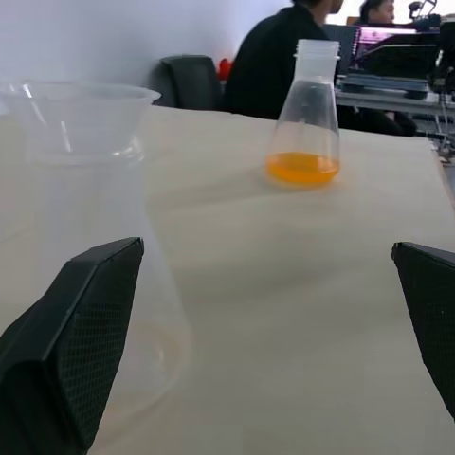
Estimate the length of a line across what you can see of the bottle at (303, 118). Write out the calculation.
True size ≈ 15.4 cm
Opposite edges: (303, 40), (303, 185)
Apparent size = 185 − 40 = 145 px
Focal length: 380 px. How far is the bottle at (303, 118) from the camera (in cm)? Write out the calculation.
Depth = focal length × true size / apparent size = 380 × 15.4 / 145 = 40.4 cm
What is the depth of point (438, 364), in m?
0.079
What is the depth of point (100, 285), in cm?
7.1
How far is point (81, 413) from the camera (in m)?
0.064
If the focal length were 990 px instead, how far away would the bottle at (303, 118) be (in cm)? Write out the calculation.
Depth = focal length × true size / apparent size = 990 × 15.4 / 145 = 105.1 cm
